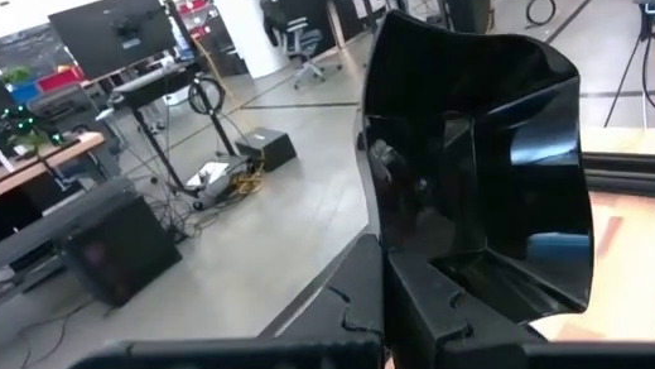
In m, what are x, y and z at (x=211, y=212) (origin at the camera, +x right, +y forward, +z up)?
(-0.854, 3.077, -0.210)

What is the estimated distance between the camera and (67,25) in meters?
2.535

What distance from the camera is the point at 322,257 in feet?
7.016

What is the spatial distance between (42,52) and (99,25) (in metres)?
2.318

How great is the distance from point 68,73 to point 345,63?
9.771ft

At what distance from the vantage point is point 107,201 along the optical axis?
245.4cm

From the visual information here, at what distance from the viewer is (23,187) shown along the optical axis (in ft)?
8.447

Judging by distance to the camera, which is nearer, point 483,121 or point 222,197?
point 483,121

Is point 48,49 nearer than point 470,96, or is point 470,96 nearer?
point 470,96

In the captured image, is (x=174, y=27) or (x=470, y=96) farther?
(x=174, y=27)

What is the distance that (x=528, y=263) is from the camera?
14.1 centimetres

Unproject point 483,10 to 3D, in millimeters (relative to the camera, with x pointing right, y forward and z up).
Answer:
(1622, 4122, 1796)

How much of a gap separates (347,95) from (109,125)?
225.5cm

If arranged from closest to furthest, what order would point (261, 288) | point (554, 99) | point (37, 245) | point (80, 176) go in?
point (554, 99) < point (261, 288) < point (37, 245) < point (80, 176)

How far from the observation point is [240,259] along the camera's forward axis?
2403 millimetres

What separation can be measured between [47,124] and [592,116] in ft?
10.960

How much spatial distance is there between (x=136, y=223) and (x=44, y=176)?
65.9 cm

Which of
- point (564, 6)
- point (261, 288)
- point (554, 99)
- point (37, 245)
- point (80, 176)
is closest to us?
point (554, 99)

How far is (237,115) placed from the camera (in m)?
4.979

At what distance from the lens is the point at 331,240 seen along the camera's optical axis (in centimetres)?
223.5

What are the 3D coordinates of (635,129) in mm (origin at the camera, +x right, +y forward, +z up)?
(489, 616, 87)

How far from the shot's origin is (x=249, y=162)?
11.028 ft

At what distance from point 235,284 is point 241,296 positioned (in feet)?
0.404
